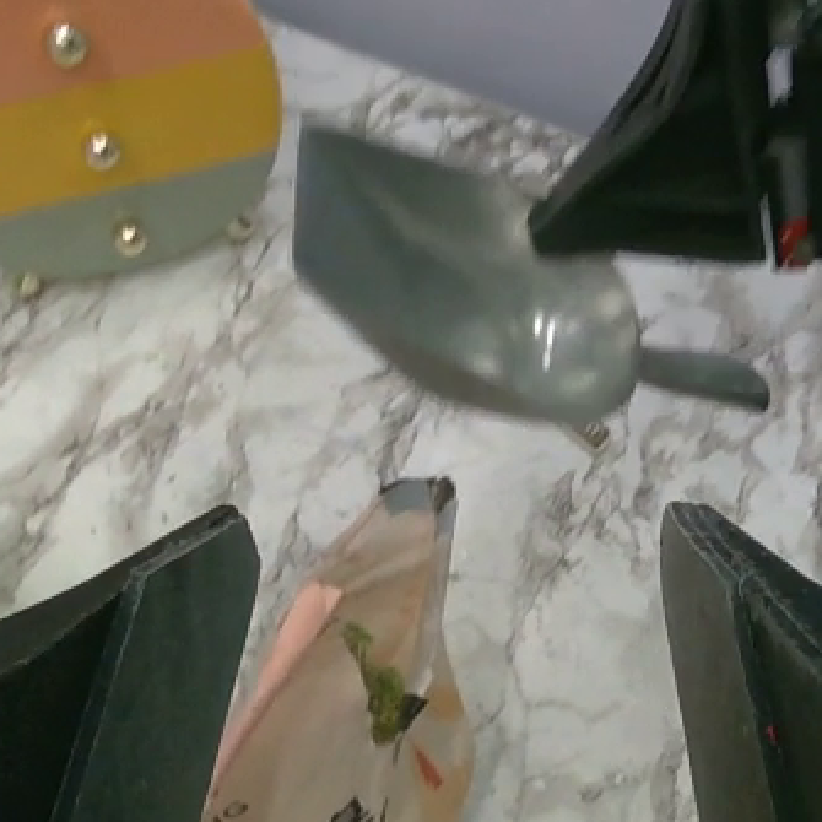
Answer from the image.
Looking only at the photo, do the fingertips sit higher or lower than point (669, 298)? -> Lower
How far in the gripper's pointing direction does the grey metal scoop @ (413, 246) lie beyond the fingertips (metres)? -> 0.15 metres
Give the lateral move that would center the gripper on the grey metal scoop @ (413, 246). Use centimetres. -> Left by 2 centimetres
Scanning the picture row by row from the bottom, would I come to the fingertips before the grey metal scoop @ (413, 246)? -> Yes
